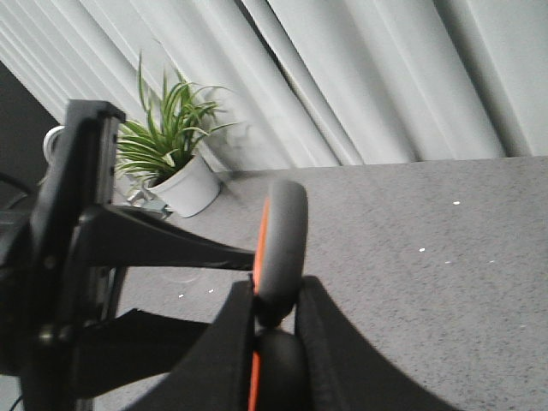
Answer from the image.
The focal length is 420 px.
far object the potted green plant near (175, 163) vs the surface at (165, 249)	The potted green plant near (175, 163)
the surface at (247, 124) range from camera	1030 millimeters
viewer distance to the surface at (533, 366)	380 millimeters
closer: the surface at (247, 36) or the surface at (154, 120)	The surface at (247, 36)
the surface at (431, 326) z-depth	471 millimeters
distance from camera to the surface at (162, 87)	1136 millimeters
